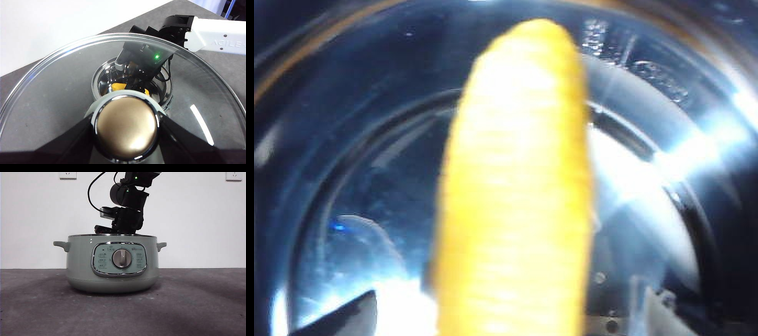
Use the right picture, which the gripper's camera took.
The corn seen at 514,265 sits 1.5 inches from the gripper's fingertips.
